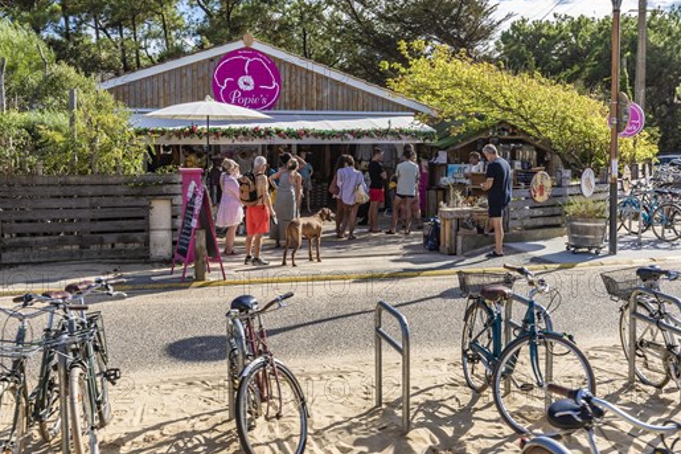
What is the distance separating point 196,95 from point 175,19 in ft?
72.6

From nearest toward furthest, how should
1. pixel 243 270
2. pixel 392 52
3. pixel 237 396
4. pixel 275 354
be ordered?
pixel 237 396, pixel 275 354, pixel 243 270, pixel 392 52

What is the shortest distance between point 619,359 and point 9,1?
35983mm

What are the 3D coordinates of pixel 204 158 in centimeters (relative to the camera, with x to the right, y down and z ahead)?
(-363, -183, 2040)

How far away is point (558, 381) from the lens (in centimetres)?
654

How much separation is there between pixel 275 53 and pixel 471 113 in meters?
5.52

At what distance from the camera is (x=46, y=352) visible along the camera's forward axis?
495 centimetres

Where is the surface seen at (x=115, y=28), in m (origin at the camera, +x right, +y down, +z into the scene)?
(-11.65, -10.29, 39.63)

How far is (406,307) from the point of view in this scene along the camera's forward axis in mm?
9519

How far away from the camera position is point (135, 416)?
19.6 feet

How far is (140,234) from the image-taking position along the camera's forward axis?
40.9 ft

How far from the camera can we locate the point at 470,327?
21.4 feet

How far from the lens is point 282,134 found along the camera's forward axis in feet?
61.0

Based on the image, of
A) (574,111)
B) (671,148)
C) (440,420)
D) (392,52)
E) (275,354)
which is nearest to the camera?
(440,420)

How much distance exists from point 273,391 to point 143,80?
15.7 meters

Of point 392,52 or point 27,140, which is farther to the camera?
point 392,52

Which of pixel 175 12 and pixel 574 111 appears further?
pixel 175 12

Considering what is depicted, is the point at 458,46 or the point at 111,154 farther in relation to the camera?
the point at 458,46

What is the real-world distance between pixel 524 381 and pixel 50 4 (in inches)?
1408

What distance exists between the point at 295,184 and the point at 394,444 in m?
8.31

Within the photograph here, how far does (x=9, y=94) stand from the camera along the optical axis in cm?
2190

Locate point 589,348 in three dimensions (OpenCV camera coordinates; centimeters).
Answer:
(249, 122, 766)

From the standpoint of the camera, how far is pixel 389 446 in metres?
5.36
